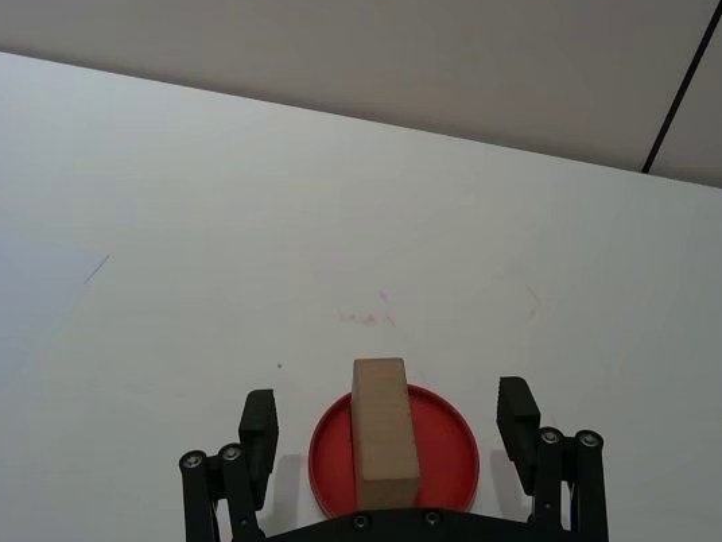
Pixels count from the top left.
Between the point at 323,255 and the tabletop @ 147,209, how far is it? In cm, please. It comes to 11.1 cm.
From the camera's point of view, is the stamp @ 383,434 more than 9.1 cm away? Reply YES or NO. YES.
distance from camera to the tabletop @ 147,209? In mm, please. I'd say 318 mm.
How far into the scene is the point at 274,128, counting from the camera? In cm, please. The camera is 38.4 cm from the point at 274,128.
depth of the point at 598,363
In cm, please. Approximately 26.4 cm.
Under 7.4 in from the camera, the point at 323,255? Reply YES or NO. NO.
